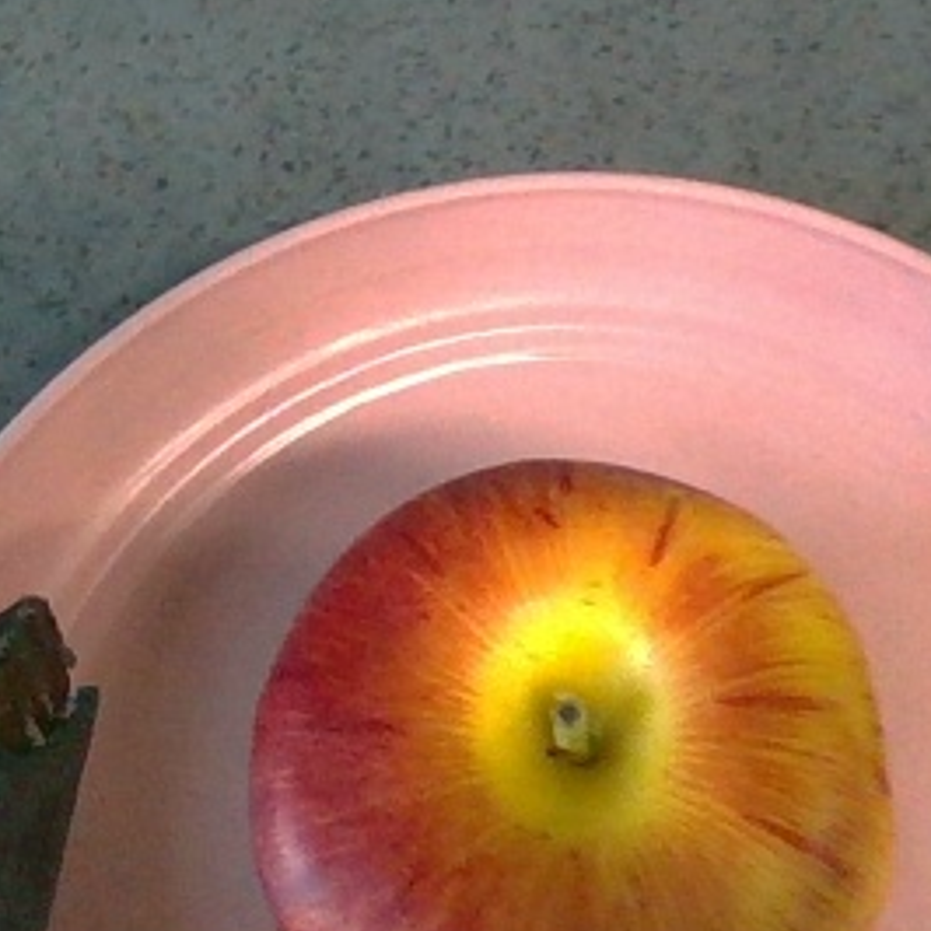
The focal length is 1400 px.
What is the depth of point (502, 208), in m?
0.22
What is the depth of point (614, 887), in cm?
13.0
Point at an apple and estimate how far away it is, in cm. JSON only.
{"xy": [575, 831], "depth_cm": 13.4}
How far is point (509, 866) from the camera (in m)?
0.13
